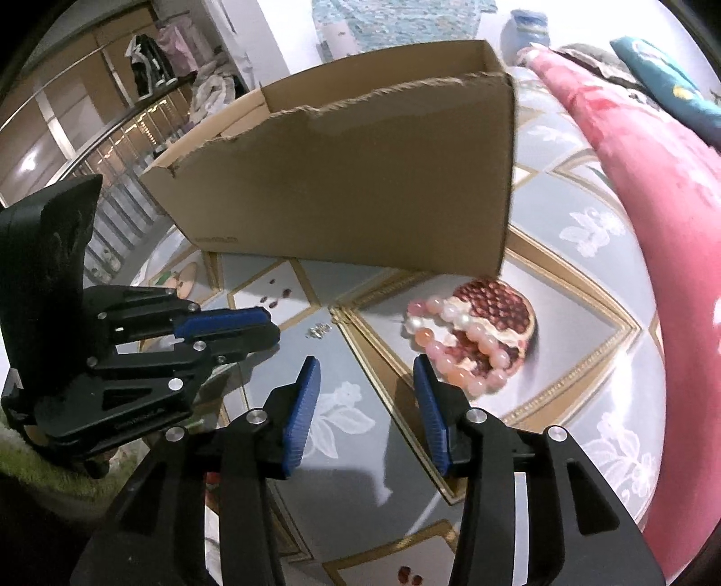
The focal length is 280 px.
Where along the depth axis is the spot at pixel (491,311), counting from the camera, in cm? Answer in a sentence.
The spot at pixel (491,311) has a depth from the camera of 14.3 cm.
which is deeper the spot at pixel (329,302) or the spot at pixel (545,416)
Answer in a sentence.
Comparing how far the spot at pixel (329,302) and the spot at pixel (545,416) are from the camera, the farther is the spot at pixel (329,302).
Estimate the distance from the camera to the spot at pixel (350,305). In cm, please. Answer in a sentence.
From where the picture was taken, the spot at pixel (350,305) is about 16.8 cm away.
distance camera the spot at pixel (546,466)
In cm, please. Answer in a sentence.
From the look of it, the spot at pixel (546,466) is 5.2 cm from the camera.
How far off is the spot at pixel (568,347) from the spot at pixel (545,416), in cm? Answer in a sentence.
The straight-line distance between the spot at pixel (545,416) and the spot at pixel (568,347) is 3.7 cm.
Estimate depth: the spot at pixel (568,347). In cm, please. Answer in a sentence.
The estimated depth of the spot at pixel (568,347) from the camera is 11.2 cm.
